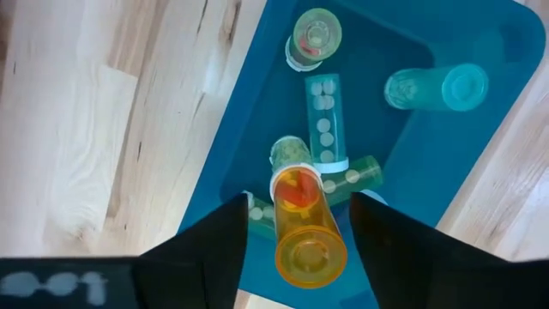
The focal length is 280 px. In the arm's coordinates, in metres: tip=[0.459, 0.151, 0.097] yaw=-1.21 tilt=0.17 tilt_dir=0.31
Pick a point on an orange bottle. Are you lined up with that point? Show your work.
Orange bottle: pixel (305, 224)
Going straight down, the gripper lands at: (302, 205)
Offset right in the picture: about -0.001 m
Offset up in the picture: about 0.003 m
Picture right, in the arm's axes = (cos(yaw), sin(yaw)) = (cos(-1.21), sin(-1.21)) = (0.353, -0.936)
Picture up, in the arm's axes = (-sin(yaw), cos(yaw)) = (0.936, 0.353)
Move = offset right * picture right + offset up * picture up = -0.001 * (0.353, -0.936) + 0.003 * (0.936, 0.353) = (0.002, 0.002) m
New position = tip + move = (0.459, 0.151) + (0.002, 0.002) = (0.461, 0.153) m
Length of the move = sqrt(0.002^2 + 0.002^2) = 0.003 m
Lined up (within 0.02 m)? 0.003 < 0.02, so yes
